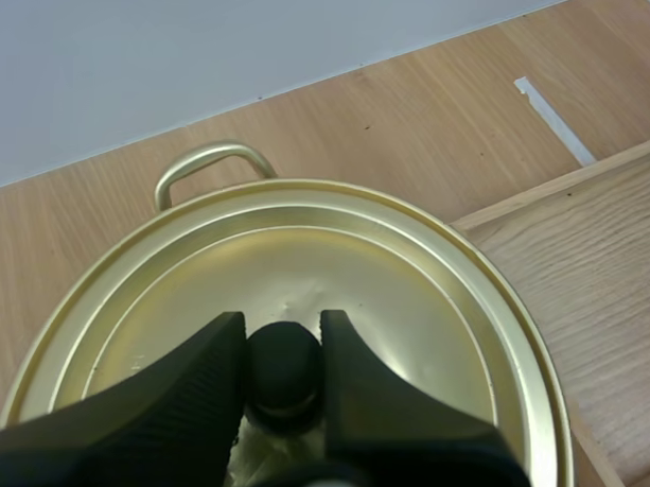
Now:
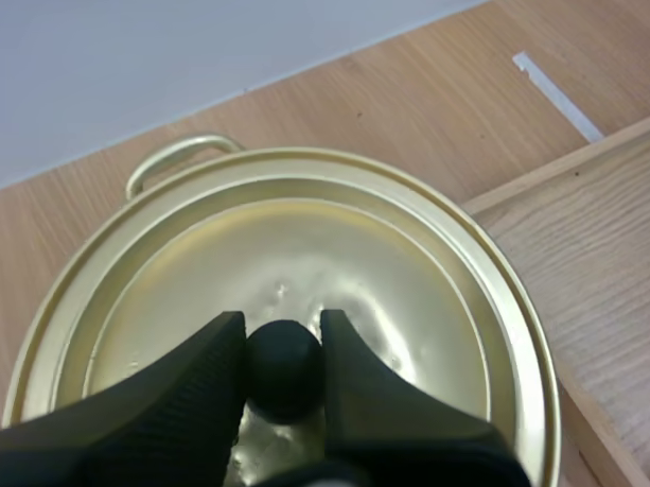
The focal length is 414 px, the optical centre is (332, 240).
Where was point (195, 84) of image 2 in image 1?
[214, 91]
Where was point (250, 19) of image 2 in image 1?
[270, 33]
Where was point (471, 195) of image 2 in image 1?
[469, 210]
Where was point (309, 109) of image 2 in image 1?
[320, 120]
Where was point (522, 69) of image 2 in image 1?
[523, 93]
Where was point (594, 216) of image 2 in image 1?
[583, 236]
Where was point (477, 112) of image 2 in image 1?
[479, 132]
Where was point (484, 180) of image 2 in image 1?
[482, 196]
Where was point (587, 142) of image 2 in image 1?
[580, 166]
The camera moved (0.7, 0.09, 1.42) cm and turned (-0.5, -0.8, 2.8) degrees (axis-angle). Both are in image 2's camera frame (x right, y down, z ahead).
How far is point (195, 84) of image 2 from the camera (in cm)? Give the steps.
Match in image 1: (214, 91)
Lens distortion: small
With the camera's turn undone = (214, 91) rotated by (0.5, 0.8, -2.8) degrees = (213, 93)
Disparity in x = 213 − 195 = 18 px
Pixels from centre = 213 − 332 = -119 px
Depth = (focal length × move right − pixels from centre × move ahead) ÷ disparity = (414 × 0.7 − (-119) × 1.42) ÷ 18 = (289.8 − (-168.98)) ÷ 18 = 458.78 ÷ 18 = 25.5 cm
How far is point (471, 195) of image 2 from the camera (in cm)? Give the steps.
Match in image 1: (469, 210)
Lens distortion: small
With the camera's turn undone = (469, 210) rotated by (0.5, 0.8, -2.8) degrees = (474, 199)
Disparity in y = 199 − 195 = 4 px, too small to triangulate
Depth ≈ 25.2 cm
